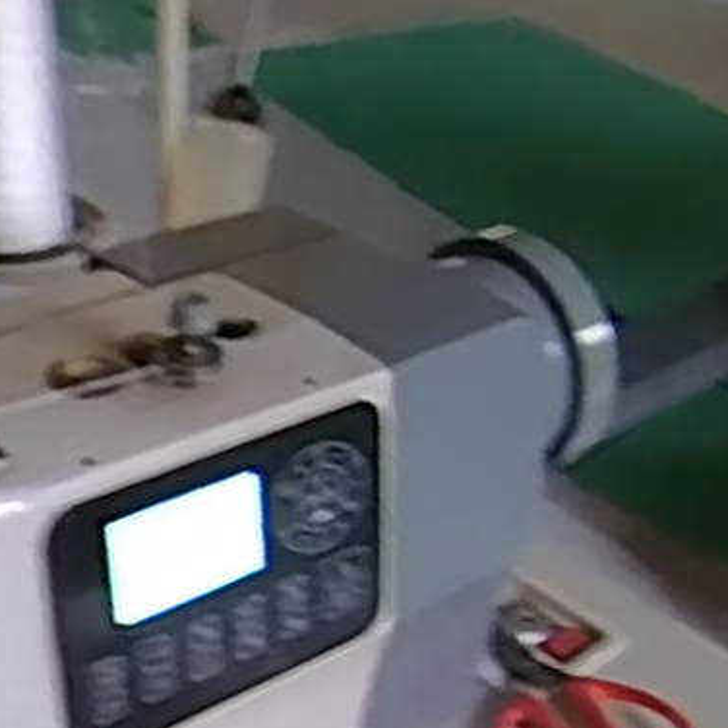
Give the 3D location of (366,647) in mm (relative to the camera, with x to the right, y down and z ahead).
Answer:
(1, 122, 657)

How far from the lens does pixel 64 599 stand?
52.1 cm

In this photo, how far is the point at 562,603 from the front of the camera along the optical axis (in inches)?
32.67

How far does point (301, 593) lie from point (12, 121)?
1.439 ft

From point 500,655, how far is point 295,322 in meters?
0.275

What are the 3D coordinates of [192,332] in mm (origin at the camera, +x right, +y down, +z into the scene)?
(-61, -11, 555)

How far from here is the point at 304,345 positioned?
1.984 feet

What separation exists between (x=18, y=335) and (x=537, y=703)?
32.6 cm

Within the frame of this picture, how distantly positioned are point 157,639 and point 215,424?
0.262 feet

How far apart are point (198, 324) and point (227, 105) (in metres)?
0.411

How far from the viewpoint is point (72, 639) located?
527 millimetres

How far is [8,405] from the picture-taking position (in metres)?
0.537

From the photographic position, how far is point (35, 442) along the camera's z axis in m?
0.523

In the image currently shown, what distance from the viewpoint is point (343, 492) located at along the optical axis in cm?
59.4

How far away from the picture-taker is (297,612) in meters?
0.596

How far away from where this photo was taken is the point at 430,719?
29.89 inches

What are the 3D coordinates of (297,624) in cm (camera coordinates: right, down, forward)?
(-2.6, 10.2, 59.8)
